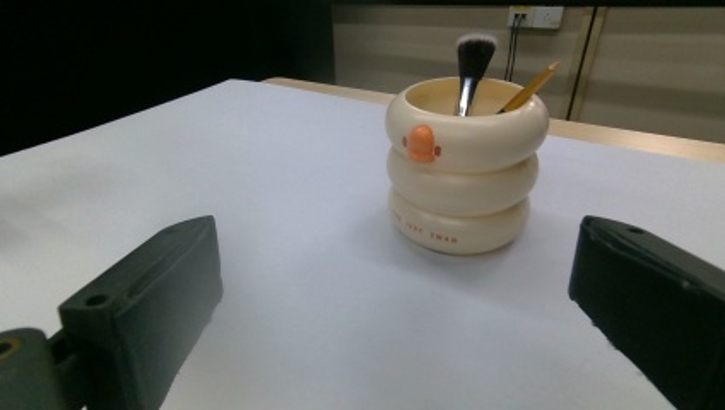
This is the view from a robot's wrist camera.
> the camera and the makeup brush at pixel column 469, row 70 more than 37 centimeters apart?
no
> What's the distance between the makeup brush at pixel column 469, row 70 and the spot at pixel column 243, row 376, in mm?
About 234 millimeters.
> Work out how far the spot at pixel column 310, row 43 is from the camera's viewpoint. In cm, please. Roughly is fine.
Roughly 130 centimeters.
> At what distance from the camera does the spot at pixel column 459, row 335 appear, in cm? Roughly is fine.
Looks like 20 centimeters.
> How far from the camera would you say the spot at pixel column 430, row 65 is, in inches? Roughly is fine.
About 62 inches from the camera.
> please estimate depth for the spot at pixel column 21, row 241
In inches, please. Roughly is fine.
I'd say 12 inches.
